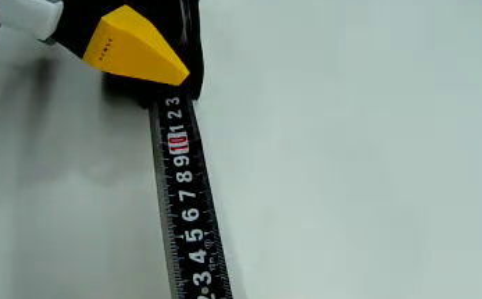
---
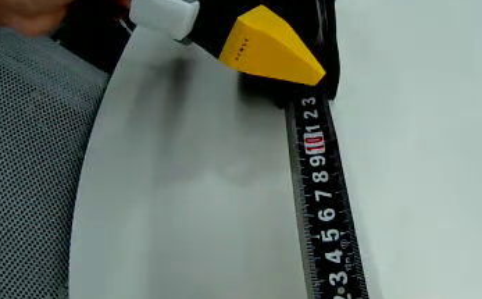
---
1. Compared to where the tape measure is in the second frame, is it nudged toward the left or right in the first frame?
left
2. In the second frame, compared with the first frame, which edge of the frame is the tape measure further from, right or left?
left
